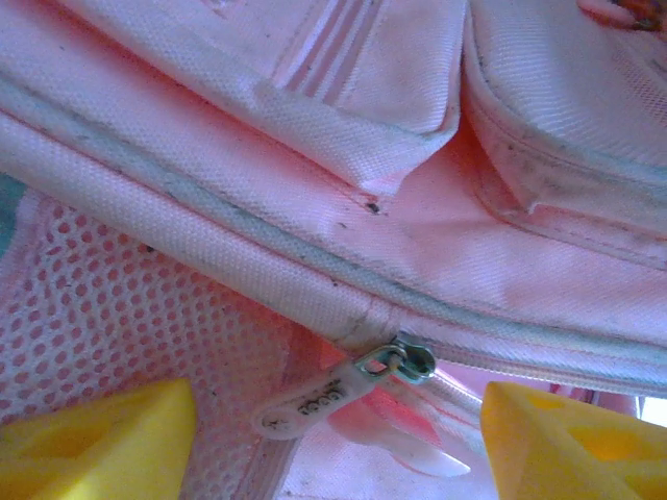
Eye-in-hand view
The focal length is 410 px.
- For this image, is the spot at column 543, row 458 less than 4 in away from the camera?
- yes
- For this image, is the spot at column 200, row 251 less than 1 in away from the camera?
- no
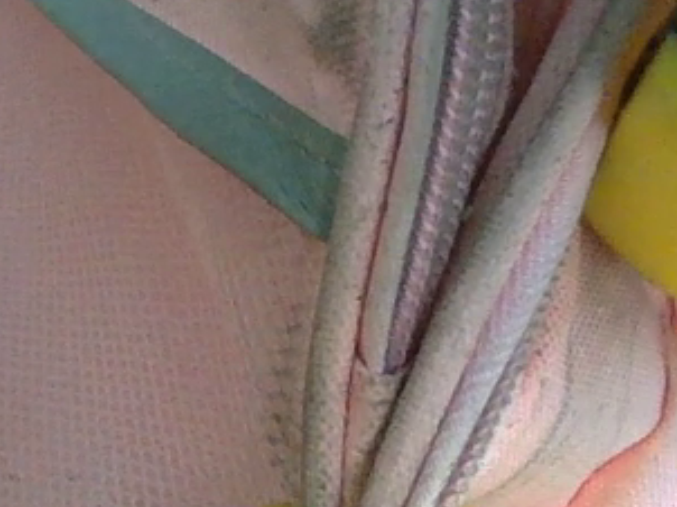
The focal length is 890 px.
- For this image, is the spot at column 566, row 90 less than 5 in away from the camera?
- yes
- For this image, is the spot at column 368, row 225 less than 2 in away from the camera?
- no
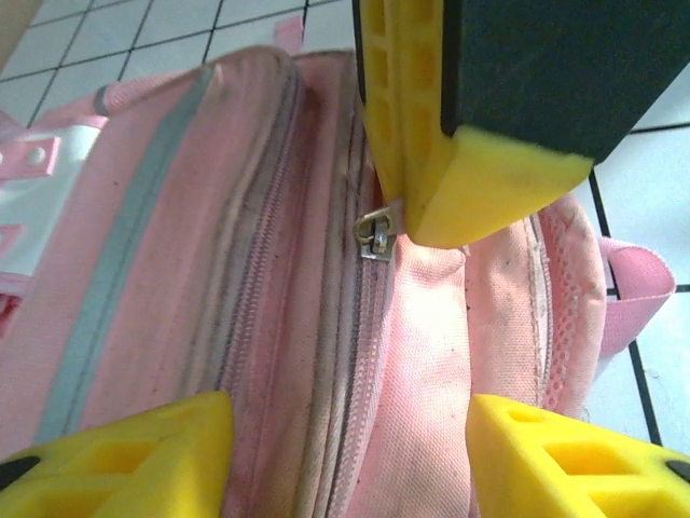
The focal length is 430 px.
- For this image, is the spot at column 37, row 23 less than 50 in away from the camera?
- yes
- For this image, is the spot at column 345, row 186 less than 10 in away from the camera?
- yes
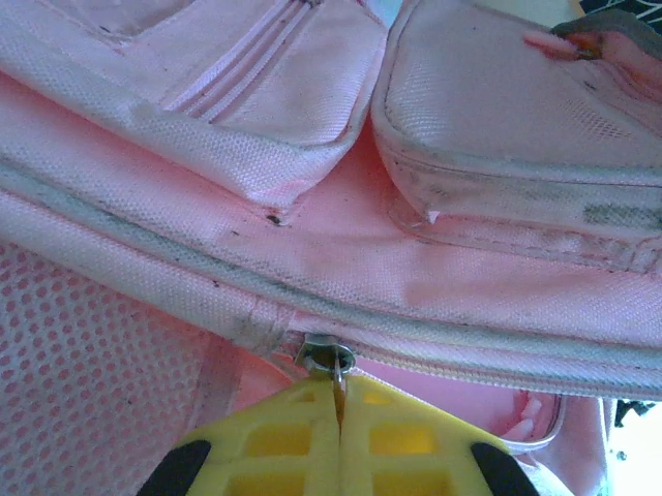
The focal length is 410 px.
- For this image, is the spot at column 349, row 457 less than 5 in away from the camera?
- yes
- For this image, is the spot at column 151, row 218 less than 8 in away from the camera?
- yes
